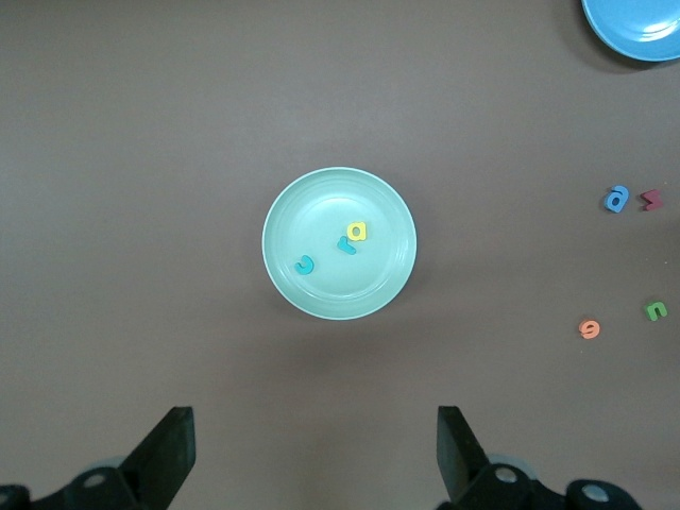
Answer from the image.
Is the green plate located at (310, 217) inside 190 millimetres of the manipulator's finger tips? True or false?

False.

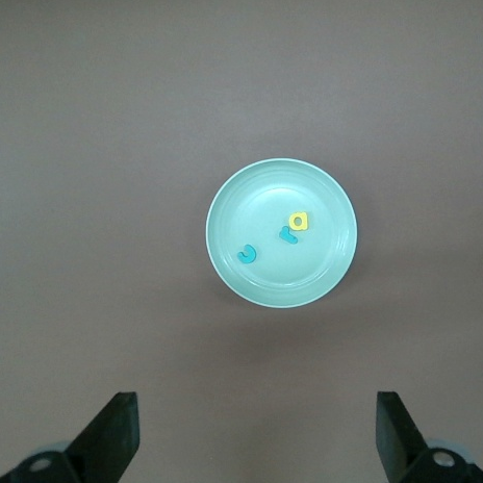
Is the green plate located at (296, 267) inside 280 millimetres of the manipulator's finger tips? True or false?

False.

